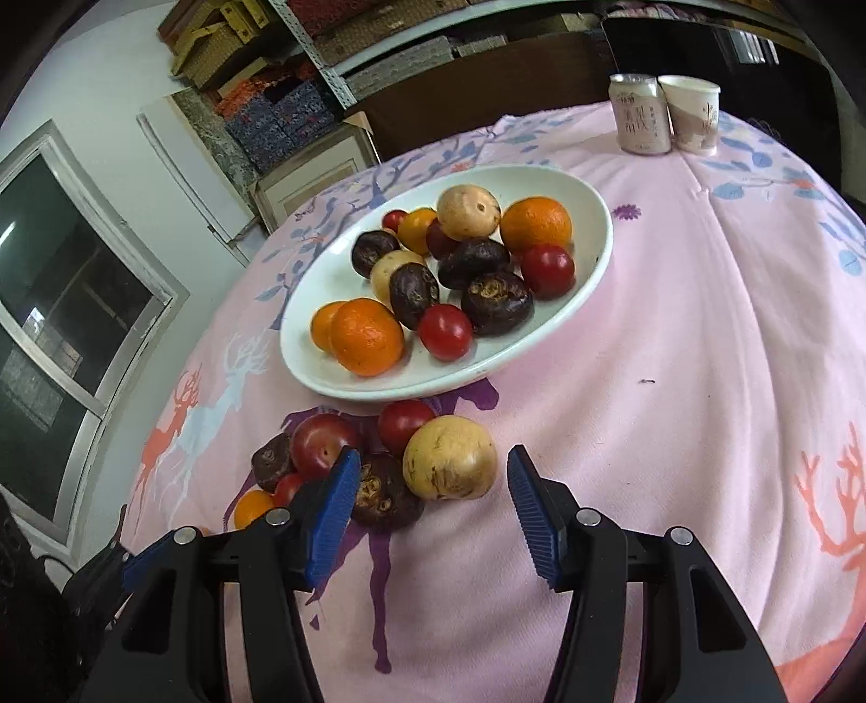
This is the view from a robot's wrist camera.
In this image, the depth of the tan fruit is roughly 13 cm.
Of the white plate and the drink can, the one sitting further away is the drink can.
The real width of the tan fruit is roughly 4 cm.
